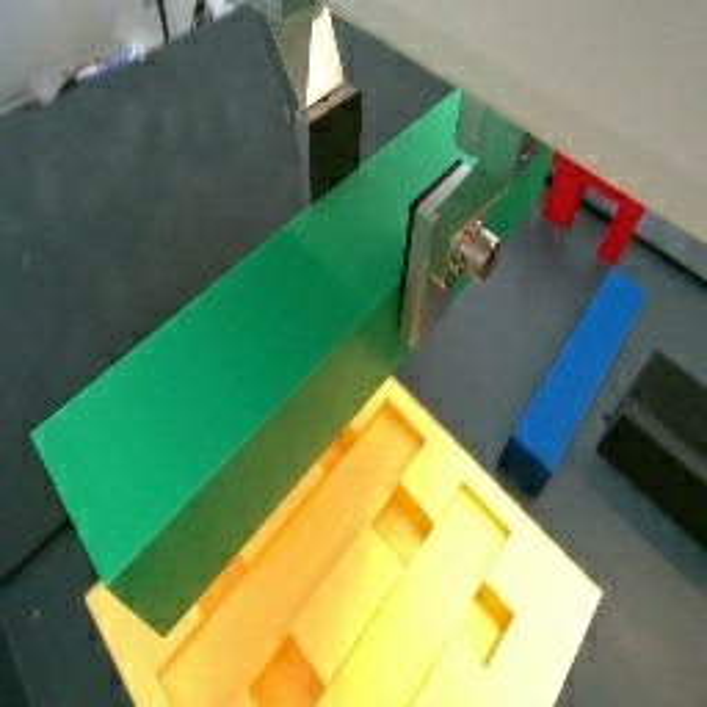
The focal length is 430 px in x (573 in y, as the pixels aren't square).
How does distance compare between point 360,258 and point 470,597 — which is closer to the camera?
point 360,258

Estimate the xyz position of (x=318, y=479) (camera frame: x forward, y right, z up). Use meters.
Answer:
(0.302, -0.018, -0.064)

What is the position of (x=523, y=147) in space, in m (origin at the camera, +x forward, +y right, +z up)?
(0.092, 0.038, 0.034)

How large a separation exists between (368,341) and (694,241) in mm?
524

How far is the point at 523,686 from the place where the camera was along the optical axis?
0.244 meters

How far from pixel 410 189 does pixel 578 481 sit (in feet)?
0.997

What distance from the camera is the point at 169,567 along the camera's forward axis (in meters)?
0.097

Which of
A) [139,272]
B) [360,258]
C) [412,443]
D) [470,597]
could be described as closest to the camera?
[360,258]

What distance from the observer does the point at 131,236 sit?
1.137 ft

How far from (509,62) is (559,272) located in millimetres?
478

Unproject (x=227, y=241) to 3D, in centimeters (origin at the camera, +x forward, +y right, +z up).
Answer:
(38.9, -10.6, 7.8)

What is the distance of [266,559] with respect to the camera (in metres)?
0.283

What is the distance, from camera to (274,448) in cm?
11.0

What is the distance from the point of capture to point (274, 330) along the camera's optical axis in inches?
4.49

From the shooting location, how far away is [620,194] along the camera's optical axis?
1.459 feet

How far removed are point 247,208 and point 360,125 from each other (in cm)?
28.2

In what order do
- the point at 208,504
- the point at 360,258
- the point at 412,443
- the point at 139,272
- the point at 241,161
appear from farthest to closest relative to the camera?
the point at 241,161
the point at 139,272
the point at 412,443
the point at 360,258
the point at 208,504

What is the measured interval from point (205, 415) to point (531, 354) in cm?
38.5

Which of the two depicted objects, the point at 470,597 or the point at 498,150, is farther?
the point at 470,597

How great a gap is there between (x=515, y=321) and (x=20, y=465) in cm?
43.7

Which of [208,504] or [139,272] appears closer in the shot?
[208,504]

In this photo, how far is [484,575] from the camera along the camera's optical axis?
28.1 centimetres

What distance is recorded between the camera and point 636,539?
340 millimetres
